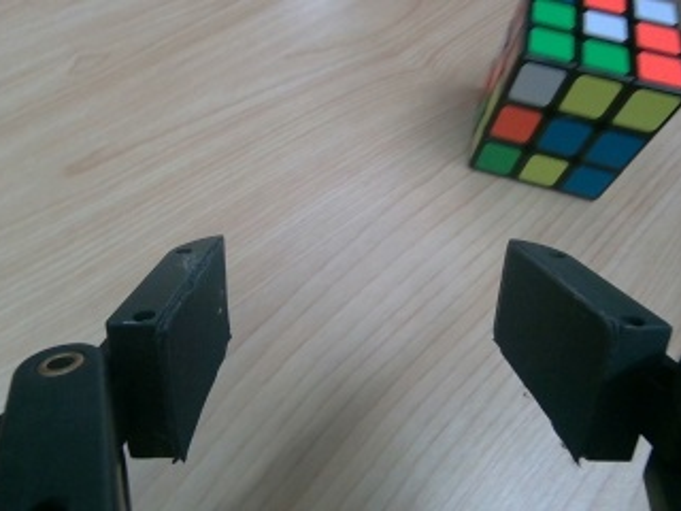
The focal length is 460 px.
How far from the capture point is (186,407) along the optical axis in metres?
0.08

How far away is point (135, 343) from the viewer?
67 millimetres

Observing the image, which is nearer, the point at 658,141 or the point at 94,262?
the point at 94,262

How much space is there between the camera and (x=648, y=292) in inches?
7.06

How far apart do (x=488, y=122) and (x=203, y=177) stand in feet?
0.38

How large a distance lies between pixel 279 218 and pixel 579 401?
128mm

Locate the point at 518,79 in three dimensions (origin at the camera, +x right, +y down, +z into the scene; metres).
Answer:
(0.062, -0.061, 0.163)

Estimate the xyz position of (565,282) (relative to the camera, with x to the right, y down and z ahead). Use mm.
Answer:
(39, 5, 82)

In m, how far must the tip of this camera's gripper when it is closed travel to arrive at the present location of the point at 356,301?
0.05

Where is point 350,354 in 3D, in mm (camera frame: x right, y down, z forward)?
(3, 33, 156)

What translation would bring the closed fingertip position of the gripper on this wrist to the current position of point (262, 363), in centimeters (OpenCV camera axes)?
(-3.1, 2.8, 3.8)

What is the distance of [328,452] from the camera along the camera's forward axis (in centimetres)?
13.9

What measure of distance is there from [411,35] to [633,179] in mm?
131

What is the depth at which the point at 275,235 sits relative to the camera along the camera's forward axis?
0.18 metres

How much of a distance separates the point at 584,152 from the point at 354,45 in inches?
4.96

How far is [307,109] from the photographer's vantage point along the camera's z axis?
21.3 centimetres

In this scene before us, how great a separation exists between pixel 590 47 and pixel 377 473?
0.513 ft

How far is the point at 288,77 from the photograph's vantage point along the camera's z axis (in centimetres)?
22.3

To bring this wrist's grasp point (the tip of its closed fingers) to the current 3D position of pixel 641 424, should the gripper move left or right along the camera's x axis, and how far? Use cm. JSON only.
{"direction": "right", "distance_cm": 4.1}

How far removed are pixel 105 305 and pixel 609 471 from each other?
0.564 ft

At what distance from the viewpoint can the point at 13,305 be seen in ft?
0.50

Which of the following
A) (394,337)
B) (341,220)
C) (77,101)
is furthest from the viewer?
(77,101)

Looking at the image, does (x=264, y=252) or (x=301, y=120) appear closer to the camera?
(x=264, y=252)

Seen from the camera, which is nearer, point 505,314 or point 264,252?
point 505,314

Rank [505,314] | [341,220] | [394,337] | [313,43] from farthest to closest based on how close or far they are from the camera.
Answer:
[313,43] > [341,220] > [394,337] > [505,314]

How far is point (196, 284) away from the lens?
8.3 cm

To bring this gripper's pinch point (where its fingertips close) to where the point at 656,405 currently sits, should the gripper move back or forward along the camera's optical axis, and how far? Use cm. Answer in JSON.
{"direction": "back", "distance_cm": 4.5}
